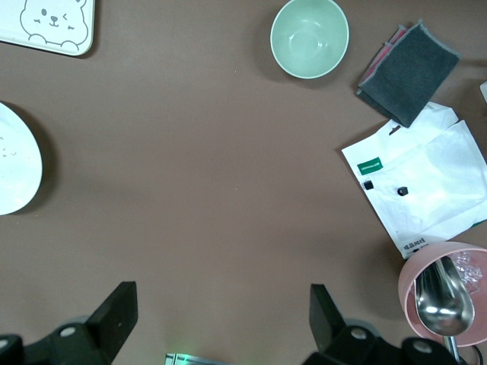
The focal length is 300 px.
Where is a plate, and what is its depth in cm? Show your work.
Location: (20, 163)
Edge pixels: (20, 119), (20, 207)
Size in the image = 207 - 119 = 88 px
Actual size: about 16.3 cm
Distance from the camera = focal length * actual size / size in the image = 300 * 16.3 / 88 = 55.6 cm
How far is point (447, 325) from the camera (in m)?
0.526
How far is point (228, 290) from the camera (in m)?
0.621
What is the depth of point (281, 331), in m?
0.642
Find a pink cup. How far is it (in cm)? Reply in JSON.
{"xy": [475, 334], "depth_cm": 55.7}
